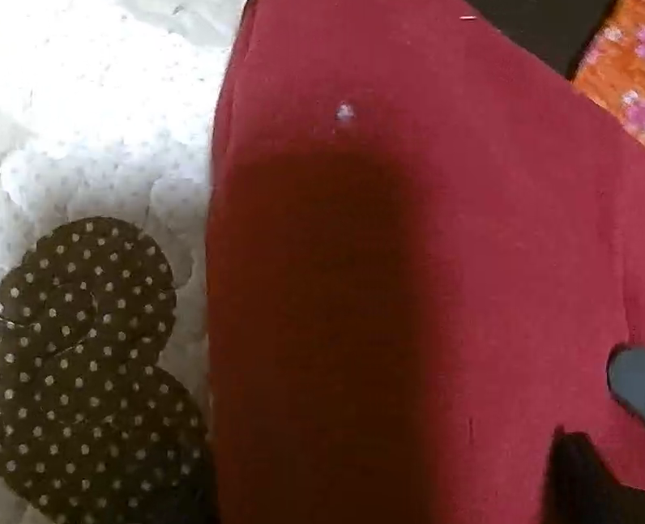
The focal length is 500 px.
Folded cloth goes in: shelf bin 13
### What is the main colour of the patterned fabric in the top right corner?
Orange

### the spot at pixel (348, 451) or the spot at pixel (607, 438) nearer to camera
spot at pixel (348, 451)

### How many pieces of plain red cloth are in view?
One

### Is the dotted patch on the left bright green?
No, it's brown

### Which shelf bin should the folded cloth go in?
Bin 13

### Of the spot at pixel (313, 61) and the spot at pixel (203, 163), which is a longer way from the camera?
spot at pixel (203, 163)

